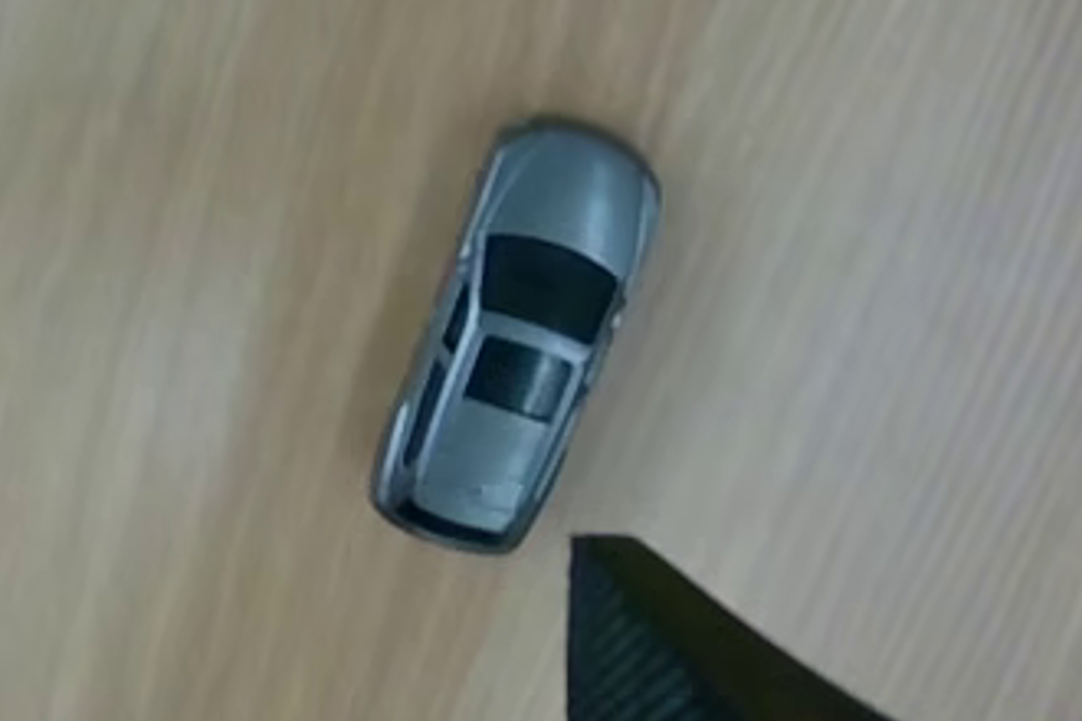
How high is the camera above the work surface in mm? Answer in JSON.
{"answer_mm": 197}
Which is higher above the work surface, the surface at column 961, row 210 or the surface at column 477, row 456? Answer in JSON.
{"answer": "surface at column 477, row 456"}
